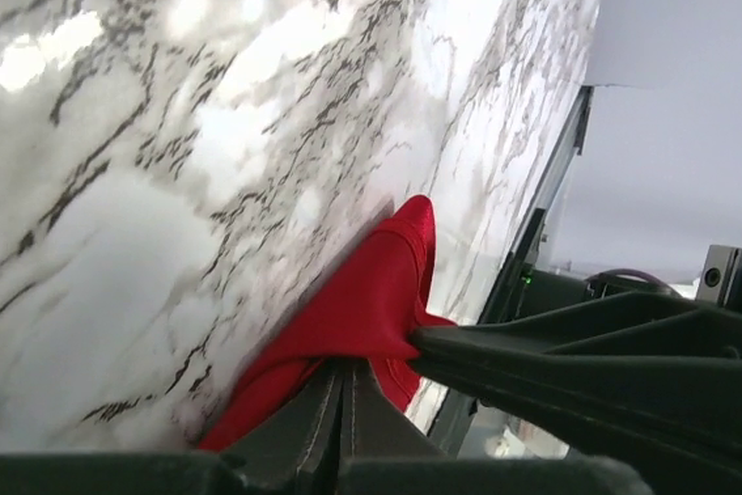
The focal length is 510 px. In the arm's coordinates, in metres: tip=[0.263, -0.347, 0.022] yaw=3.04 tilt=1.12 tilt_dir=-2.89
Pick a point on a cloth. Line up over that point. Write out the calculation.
Cloth: pixel (368, 308)
Going straight down, the gripper lands at: (345, 362)
Offset right in the image: about 0.001 m
Offset up in the image: about 0.020 m
Image right, in the arm's axes = (cos(yaw), sin(yaw)) = (cos(3.04), sin(3.04)) = (-0.995, 0.101)
Image up, in the arm's axes = (-sin(yaw), cos(yaw)) = (-0.101, -0.995)
Move = offset right * image right + offset up * image up = 0.001 * (-0.995, 0.101) + 0.020 * (-0.101, -0.995) = (-0.003, -0.020) m
New position = tip + move = (0.263, -0.347) + (-0.003, -0.020) = (0.260, -0.367) m
Length of the move = sqrt((-0.003)^2 + (-0.020)^2) = 0.02022 m
Lined up before moving (within 0.02 m)? 0.02022 >= 0.02, so no
